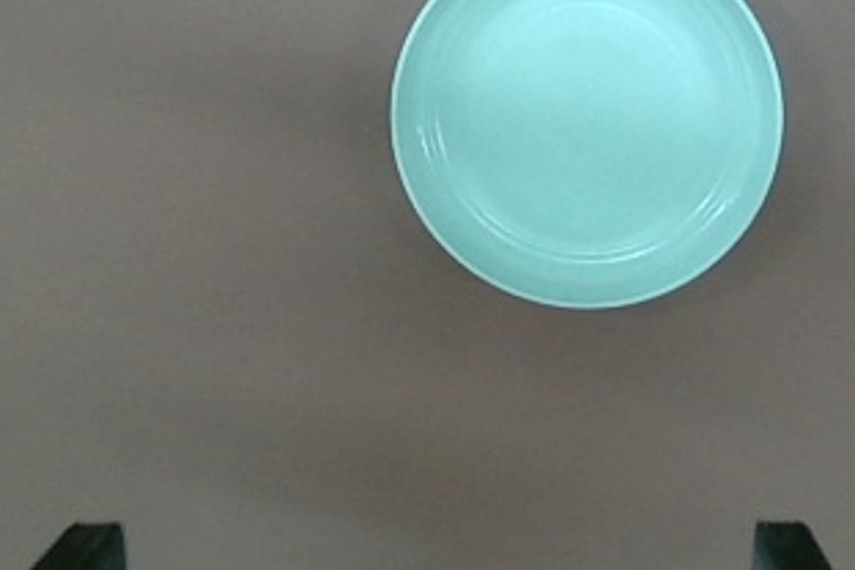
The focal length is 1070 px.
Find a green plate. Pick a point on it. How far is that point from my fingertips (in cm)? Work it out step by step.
Where the fingertips would meet: pixel (443, 545), depth ≈ 16.4 cm
Green plate: pixel (585, 89), depth ≈ 54.9 cm
Forward = object depth − fingertip depth = 54.9 − 16.4 = 38.5 cm
Right of the fingertips ≈ 4.9 cm
Down from the fingertips ≈ -9.0 cm
Straight-line distance = √(forward² + right² + down²) = √(38.5² + 4.9² + (-9.0)²) = 39.8 cm
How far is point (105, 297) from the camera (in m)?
0.60
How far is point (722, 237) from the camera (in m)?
0.55
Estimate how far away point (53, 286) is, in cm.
60.7
